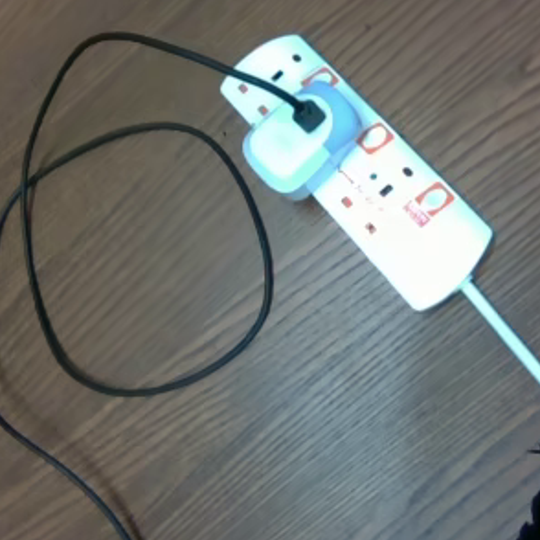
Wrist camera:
depth reading for the plug at x=296, y=144 = 35.0 cm
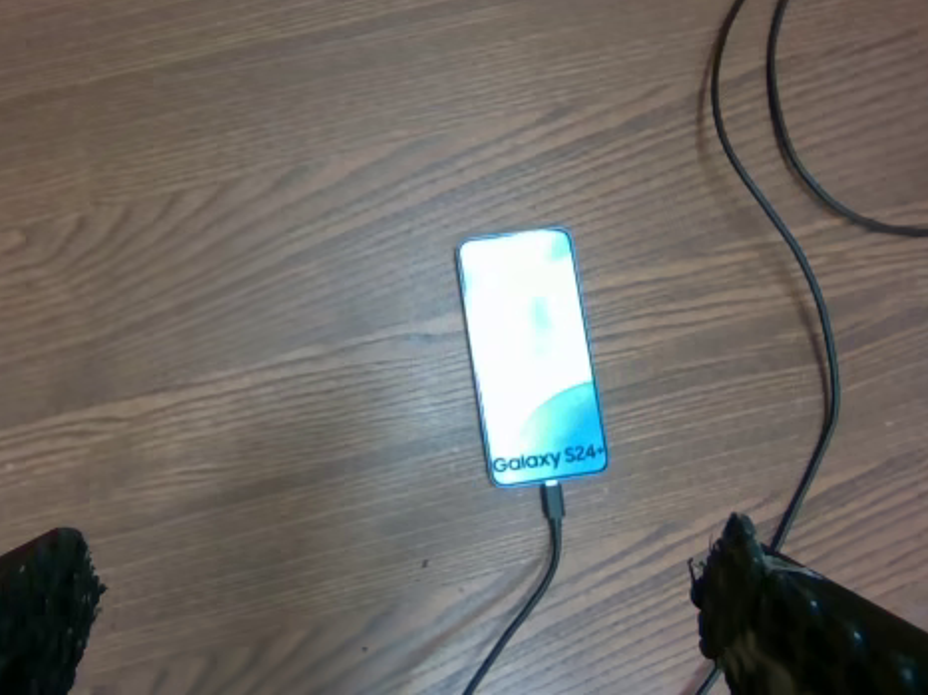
depth reading for the phone at x=516, y=267 = 41.4 cm
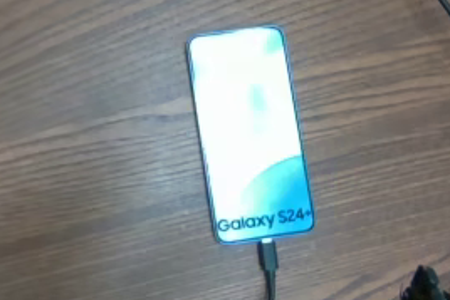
depth reading for the phone at x=240, y=66 = 41.4 cm
